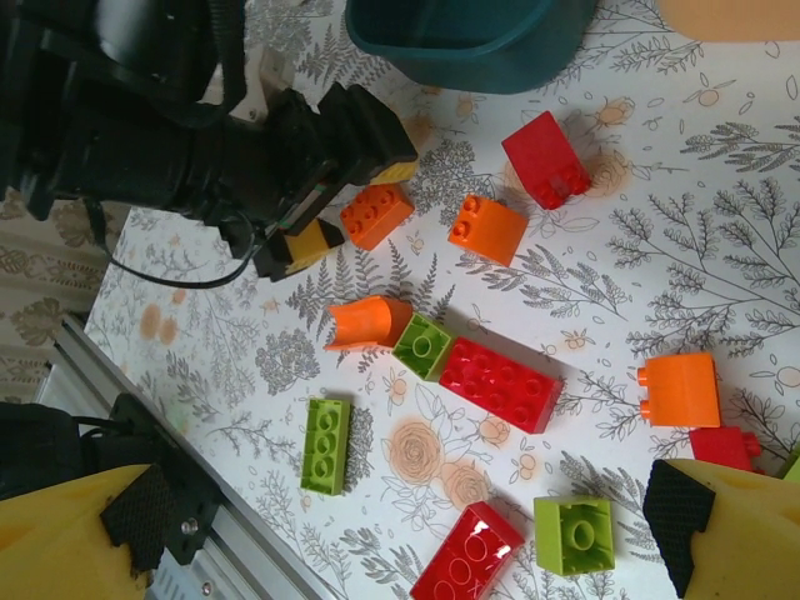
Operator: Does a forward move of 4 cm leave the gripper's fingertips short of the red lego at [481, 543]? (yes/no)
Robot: yes
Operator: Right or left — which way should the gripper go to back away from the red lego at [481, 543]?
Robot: left
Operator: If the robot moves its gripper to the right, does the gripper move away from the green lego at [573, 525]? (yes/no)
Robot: no
